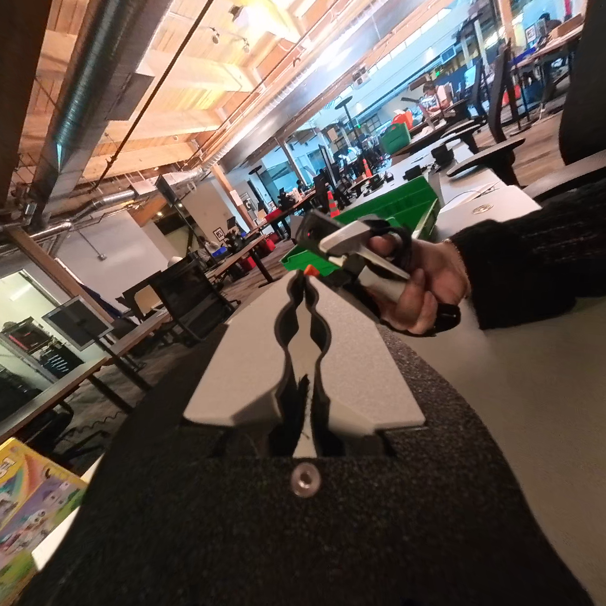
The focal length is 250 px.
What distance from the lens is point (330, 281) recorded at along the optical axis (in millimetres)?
214

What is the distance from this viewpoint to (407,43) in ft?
16.287

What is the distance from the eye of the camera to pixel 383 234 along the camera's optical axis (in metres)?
0.207

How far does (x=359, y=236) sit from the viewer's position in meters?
0.179

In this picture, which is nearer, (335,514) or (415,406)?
(335,514)

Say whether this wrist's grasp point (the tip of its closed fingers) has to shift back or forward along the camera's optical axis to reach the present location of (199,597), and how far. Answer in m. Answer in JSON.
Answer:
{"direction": "back", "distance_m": 0.115}

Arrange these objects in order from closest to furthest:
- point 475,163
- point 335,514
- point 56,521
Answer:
1. point 335,514
2. point 56,521
3. point 475,163

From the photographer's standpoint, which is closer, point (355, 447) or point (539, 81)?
point (355, 447)

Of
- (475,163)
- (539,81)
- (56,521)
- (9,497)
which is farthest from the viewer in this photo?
(539,81)

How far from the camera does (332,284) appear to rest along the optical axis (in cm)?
21.3

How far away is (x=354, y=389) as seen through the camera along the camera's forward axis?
7.2 cm

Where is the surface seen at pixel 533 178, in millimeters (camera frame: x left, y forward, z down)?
(-2050, 2261, -1110)

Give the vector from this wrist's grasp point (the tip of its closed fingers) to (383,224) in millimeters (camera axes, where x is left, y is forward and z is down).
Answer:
(-67, 62, -51)

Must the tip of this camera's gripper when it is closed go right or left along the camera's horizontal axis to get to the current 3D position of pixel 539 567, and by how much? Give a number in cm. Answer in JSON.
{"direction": "right", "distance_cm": 3.9}

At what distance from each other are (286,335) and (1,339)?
261.36 inches

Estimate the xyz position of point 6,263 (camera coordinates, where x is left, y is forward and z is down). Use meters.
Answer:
(5.125, 4.399, -0.691)

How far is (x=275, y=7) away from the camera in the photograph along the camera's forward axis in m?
3.939

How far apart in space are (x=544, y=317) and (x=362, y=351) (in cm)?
25.8

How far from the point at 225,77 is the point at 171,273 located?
4.652 metres

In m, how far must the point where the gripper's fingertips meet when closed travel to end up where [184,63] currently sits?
5.506

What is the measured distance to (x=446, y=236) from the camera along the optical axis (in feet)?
1.567

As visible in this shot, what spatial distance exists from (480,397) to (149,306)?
285.0 centimetres

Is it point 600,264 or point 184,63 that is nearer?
point 600,264

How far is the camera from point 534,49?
3.909m

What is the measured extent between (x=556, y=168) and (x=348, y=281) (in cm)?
312.0

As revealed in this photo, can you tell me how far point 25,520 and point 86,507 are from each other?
0.469 m

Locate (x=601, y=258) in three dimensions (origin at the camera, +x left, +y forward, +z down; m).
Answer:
(-0.261, 0.222, -0.038)
